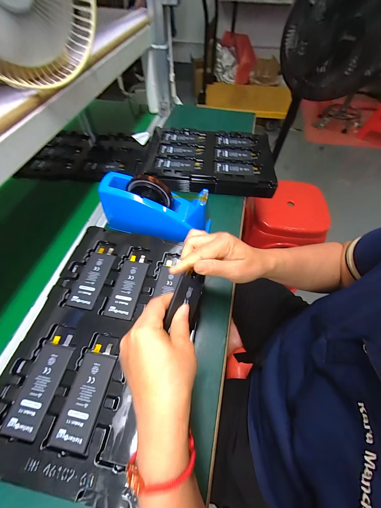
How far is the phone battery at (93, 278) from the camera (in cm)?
34.2
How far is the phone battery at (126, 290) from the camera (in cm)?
33.7
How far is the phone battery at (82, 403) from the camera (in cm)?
25.8
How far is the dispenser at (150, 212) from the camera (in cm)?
41.1
